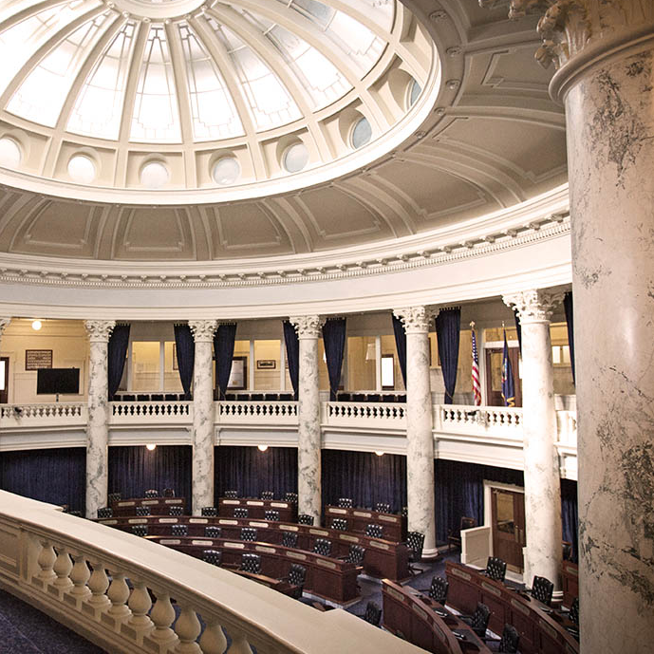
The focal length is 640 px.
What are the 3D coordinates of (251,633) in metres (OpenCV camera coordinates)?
(-0.32, 1.29, 2.72)

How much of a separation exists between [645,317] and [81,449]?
62.3 feet

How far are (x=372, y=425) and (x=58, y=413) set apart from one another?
28.0 ft

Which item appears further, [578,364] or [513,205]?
[513,205]

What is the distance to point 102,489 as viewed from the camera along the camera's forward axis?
16.8 metres

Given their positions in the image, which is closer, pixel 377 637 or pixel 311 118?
pixel 377 637

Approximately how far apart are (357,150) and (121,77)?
5.85m

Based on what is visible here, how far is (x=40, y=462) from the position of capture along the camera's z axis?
18032mm

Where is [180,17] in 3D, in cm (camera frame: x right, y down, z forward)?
(-282, -597, 1248)

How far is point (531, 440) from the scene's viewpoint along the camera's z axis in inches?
476

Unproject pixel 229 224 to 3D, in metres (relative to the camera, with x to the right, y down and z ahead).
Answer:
(-2.49, -2.62, 16.48)

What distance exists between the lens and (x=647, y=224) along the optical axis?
7.12 feet

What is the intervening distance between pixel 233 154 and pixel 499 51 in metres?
9.01

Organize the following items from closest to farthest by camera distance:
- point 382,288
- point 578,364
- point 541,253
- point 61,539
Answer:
point 578,364, point 61,539, point 541,253, point 382,288

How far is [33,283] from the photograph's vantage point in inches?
656

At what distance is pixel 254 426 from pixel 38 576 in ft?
42.7

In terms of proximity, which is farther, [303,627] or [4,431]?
[4,431]

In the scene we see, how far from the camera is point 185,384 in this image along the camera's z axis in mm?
18716

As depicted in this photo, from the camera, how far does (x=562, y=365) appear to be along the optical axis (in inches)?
686

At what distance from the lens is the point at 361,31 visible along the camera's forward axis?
1180cm

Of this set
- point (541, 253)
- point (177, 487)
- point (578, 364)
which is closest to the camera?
point (578, 364)

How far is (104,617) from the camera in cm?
392

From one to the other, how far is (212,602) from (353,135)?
38.6 feet
